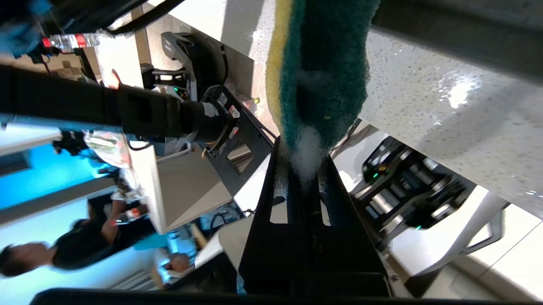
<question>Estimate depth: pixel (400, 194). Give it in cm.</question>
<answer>94 cm</answer>
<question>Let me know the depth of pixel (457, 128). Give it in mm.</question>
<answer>257 mm</answer>
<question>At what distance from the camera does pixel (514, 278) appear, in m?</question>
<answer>1.01 m</answer>
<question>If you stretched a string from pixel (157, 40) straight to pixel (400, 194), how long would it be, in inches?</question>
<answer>94 in</answer>
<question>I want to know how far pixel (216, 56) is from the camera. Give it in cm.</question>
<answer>201 cm</answer>
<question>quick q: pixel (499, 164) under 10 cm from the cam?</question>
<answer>No</answer>
